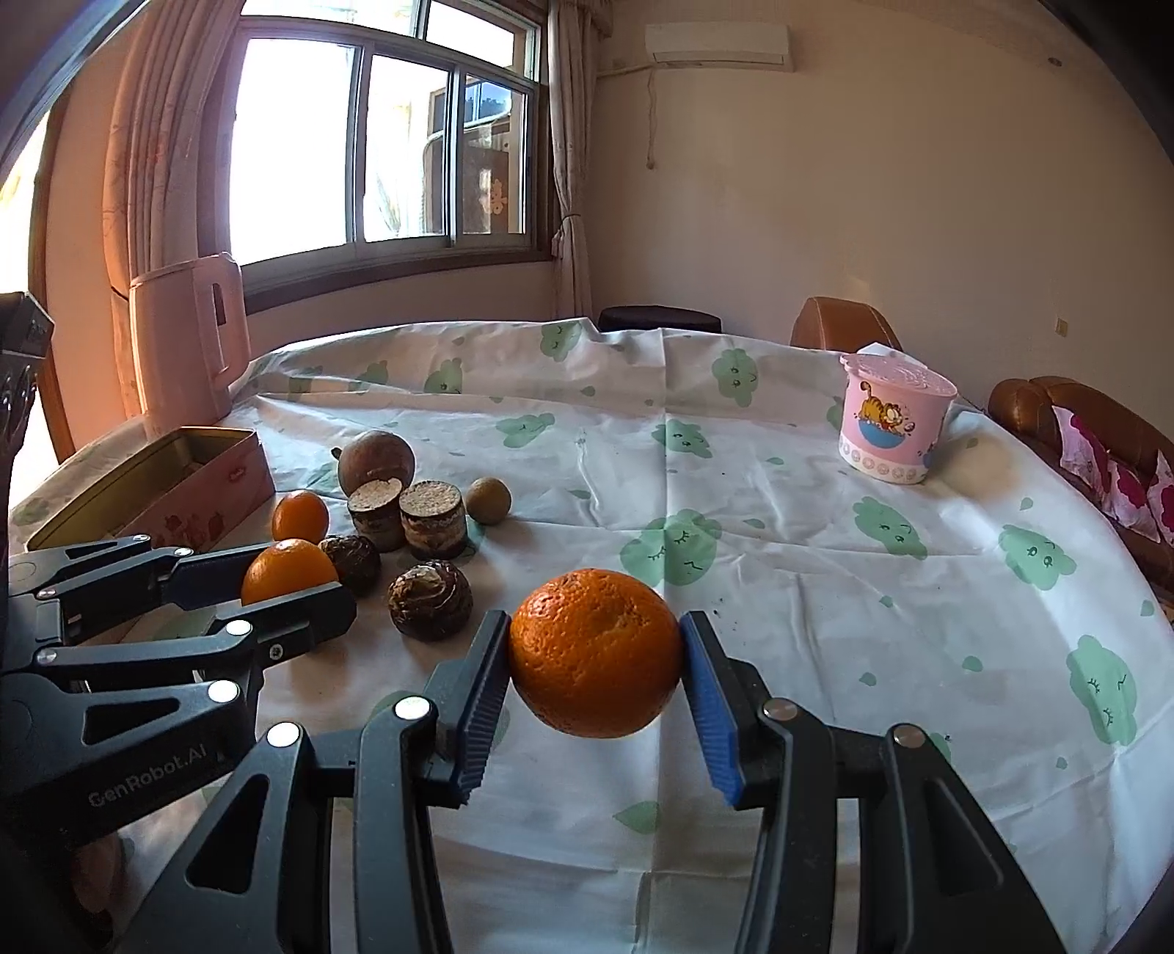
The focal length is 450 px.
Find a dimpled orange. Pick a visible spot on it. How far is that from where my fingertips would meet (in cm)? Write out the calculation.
Where the fingertips would meet: at (595, 629), depth: about 12.9 cm
Dimpled orange: at (596, 650), depth: about 9.7 cm
Ahead = object depth - fingertip depth = 9.7 - 12.9 = -3.2 cm
Right of the fingertips: about 0.0 cm
Down from the fingertips: about -0.4 cm
Total distance = sqrt(ahead^2 + right^2 + down^2) = sqrt((-3.2)^2 + 0.0^2 + (-0.4)^2) = 3.2 cm
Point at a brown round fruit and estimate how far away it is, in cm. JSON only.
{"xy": [376, 455], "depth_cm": 23.1}
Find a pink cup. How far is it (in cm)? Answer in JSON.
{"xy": [894, 402], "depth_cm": 27.0}
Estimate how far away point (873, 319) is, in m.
1.121
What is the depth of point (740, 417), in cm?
38.2
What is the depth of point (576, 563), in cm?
21.6
